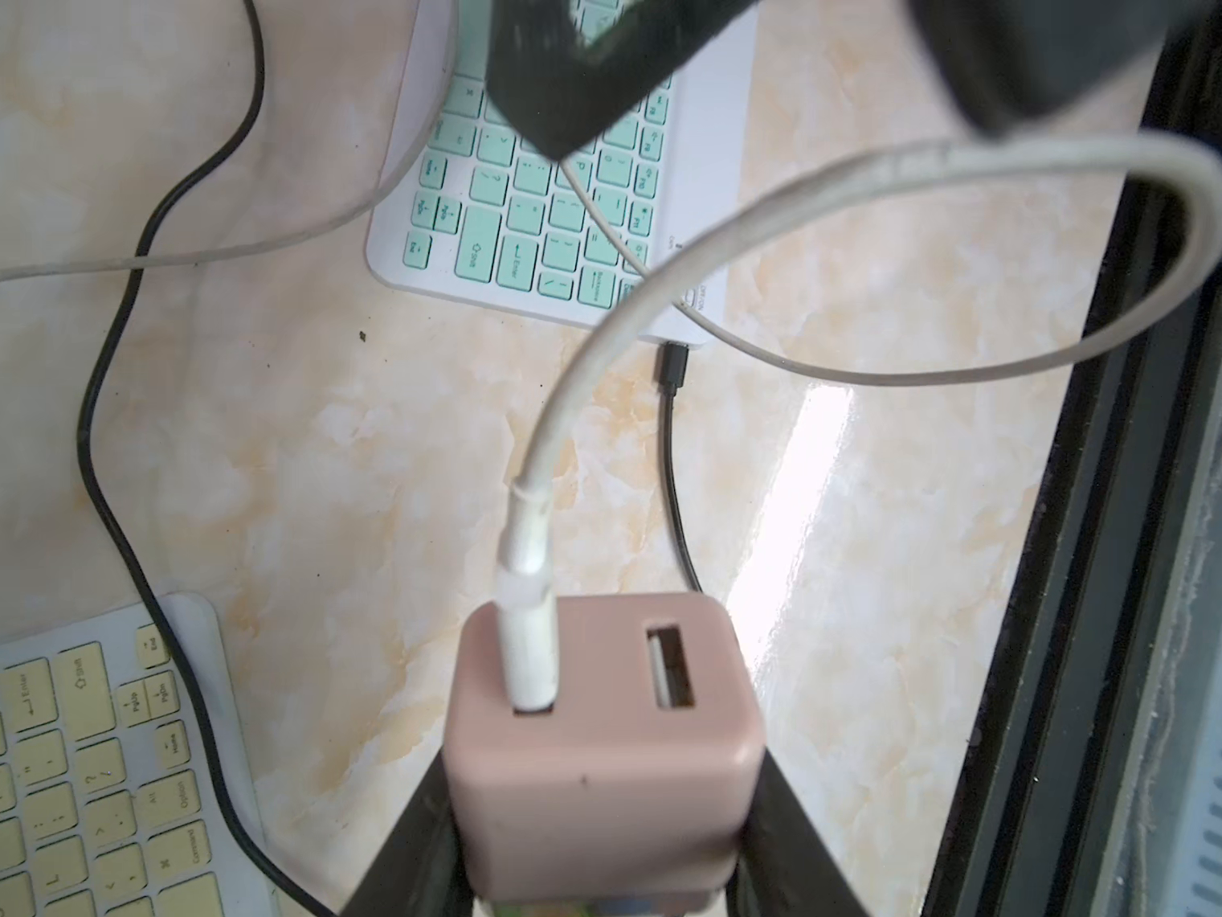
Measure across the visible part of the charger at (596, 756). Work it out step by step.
Physical size ≈ 3.8 cm
Edges: (444, 764), (764, 748)
Apparent size = √((764 − 444)² + (764 − 748)²) = 320 px
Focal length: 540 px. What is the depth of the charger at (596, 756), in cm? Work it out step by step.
Depth = focal length × physical size ÷ apparent size = 540 × 3.8 ÷ 320 = 6.4 cm
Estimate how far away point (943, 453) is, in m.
0.243
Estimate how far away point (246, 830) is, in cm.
19.0
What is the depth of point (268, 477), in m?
0.207
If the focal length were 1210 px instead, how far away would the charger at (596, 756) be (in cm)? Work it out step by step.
Depth = focal length × physical size ÷ apparent size = 1210 × 3.8 ÷ 320 = 14.4 cm
